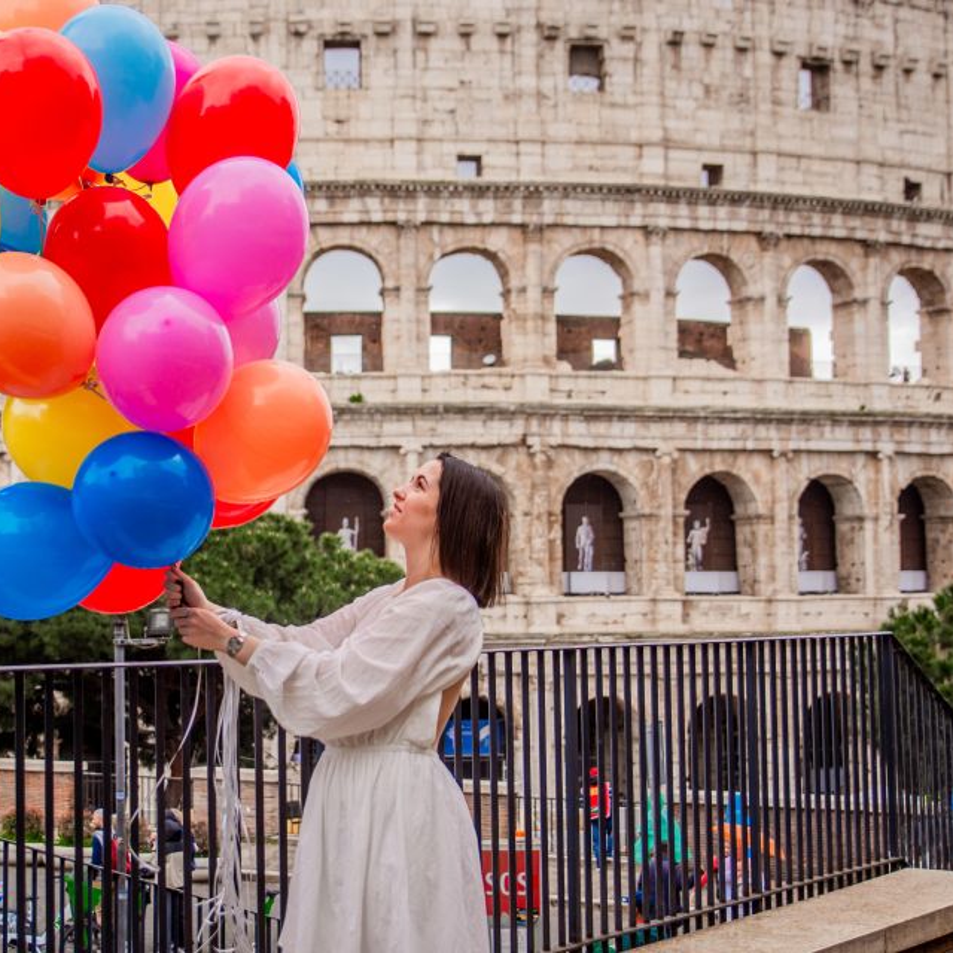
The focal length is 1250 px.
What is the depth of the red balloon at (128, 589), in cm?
447.3
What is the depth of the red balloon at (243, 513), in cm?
473.4
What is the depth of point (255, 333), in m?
4.71
